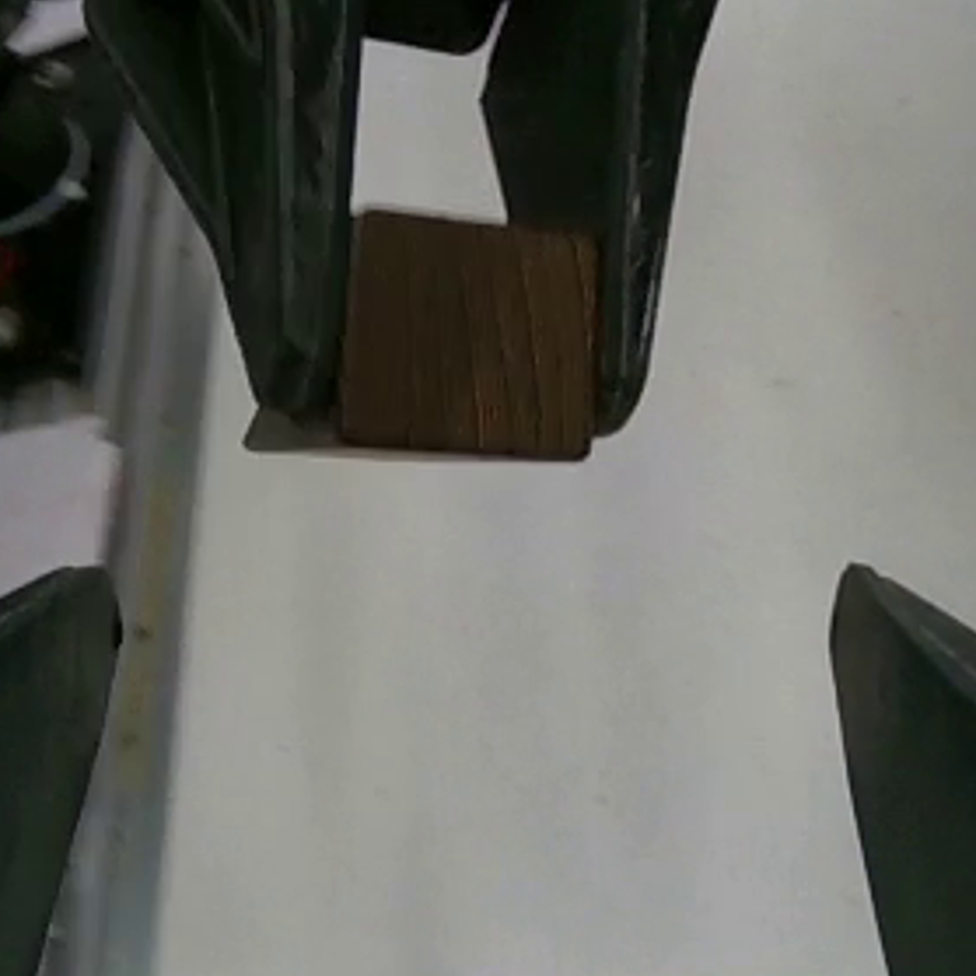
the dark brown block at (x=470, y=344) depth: 0.155 m.
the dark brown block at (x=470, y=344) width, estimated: 0.029 m.
